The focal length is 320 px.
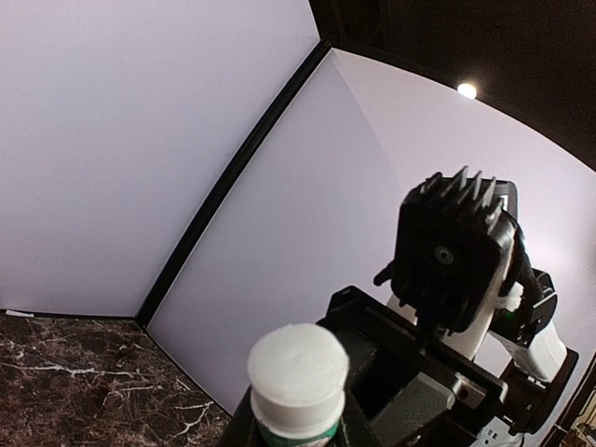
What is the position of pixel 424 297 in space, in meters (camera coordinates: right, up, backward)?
(0.044, -0.024, -0.098)

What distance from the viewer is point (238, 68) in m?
0.664

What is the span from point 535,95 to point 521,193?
6.678 feet

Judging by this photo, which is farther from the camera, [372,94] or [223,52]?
[372,94]

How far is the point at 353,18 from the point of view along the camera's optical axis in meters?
2.431

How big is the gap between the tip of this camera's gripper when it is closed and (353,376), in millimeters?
32

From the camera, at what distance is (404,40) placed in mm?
2321

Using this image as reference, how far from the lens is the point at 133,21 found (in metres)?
0.406

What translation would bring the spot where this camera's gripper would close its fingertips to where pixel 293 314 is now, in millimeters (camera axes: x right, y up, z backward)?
(5, -147, -609)

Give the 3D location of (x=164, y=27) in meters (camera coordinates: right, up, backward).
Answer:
(-0.222, 0.348, -0.459)

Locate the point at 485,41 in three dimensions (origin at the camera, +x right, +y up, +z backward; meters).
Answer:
(1.435, 1.348, -1.776)

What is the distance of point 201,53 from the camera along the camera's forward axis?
55.9cm

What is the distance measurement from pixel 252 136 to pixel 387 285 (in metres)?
0.510

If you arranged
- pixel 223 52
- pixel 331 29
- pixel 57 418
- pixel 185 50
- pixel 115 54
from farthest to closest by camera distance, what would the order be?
pixel 331 29, pixel 223 52, pixel 185 50, pixel 115 54, pixel 57 418

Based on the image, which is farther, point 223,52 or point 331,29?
point 331,29

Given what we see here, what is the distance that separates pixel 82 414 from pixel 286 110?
0.831m

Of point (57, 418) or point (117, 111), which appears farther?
point (117, 111)

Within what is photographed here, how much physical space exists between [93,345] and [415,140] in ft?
2.755

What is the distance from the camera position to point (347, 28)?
2583 millimetres

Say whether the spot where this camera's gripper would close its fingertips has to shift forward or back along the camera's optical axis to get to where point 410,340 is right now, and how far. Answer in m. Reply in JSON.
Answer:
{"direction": "forward", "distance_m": 0.039}

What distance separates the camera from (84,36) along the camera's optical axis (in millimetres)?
355

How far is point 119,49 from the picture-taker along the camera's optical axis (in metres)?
0.418

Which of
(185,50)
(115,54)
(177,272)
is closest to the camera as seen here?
(115,54)

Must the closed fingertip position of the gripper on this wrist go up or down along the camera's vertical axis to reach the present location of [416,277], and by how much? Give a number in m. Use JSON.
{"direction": "up", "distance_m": 0.037}

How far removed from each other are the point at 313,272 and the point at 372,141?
34.3 cm

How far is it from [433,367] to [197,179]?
2.368 ft

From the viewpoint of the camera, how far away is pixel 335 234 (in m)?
0.715
